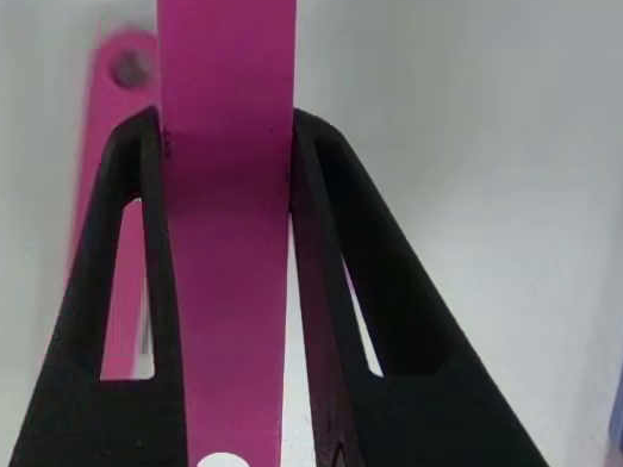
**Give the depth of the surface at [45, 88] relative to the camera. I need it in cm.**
16 cm

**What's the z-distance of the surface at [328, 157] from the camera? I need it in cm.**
12 cm

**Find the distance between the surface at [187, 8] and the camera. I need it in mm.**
109 mm

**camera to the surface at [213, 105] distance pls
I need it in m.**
0.12 m

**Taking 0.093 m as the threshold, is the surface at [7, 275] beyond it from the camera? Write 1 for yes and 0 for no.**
1

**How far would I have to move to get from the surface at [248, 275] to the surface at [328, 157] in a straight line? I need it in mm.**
24 mm

